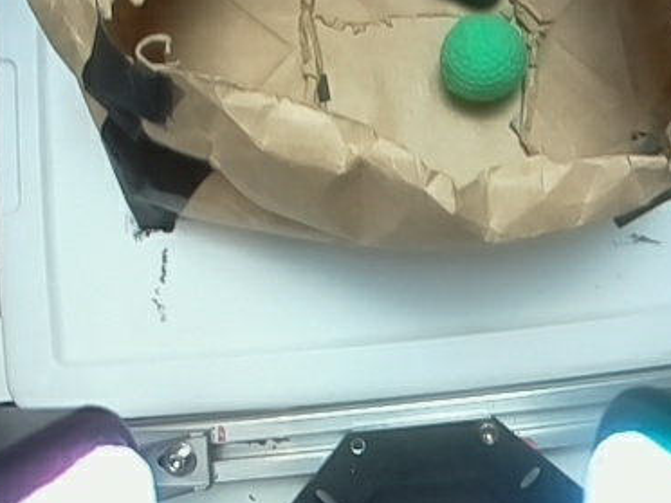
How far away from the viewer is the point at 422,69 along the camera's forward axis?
33.1 centimetres

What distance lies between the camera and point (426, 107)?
1.081 ft

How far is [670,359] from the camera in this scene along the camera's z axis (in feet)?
1.085

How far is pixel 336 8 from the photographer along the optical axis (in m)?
0.334

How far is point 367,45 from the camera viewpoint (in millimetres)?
333

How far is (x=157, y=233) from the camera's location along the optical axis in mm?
345

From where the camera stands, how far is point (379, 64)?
332mm

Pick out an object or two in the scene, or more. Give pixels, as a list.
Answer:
- metal rail (345, 428)
- crumpled brown paper bag (345, 181)
- white lid (397, 314)
- light green dimpled ball (484, 60)
